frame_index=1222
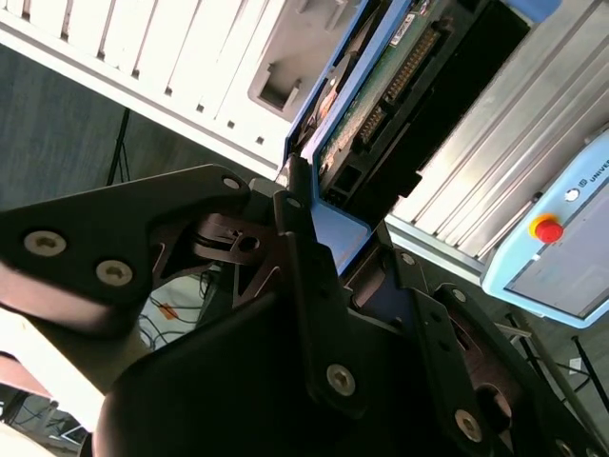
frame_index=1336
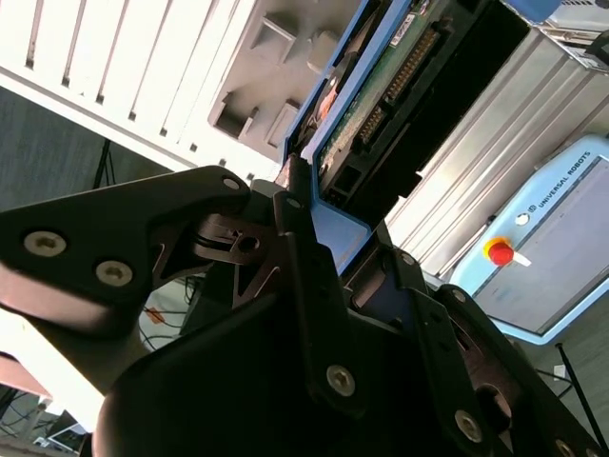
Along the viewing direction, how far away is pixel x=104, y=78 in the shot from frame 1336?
43.0 centimetres
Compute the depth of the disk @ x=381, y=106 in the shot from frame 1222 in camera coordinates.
11.8 centimetres
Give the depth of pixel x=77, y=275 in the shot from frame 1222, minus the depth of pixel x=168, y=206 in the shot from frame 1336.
-2.4 centimetres
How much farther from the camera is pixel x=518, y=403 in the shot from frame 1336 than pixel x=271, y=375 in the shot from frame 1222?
2.6 centimetres
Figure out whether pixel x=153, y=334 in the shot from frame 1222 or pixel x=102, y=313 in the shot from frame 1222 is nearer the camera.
Pixel x=102, y=313 in the shot from frame 1222
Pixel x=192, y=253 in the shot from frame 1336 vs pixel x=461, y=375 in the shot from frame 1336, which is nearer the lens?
Pixel x=461, y=375 in the shot from frame 1336
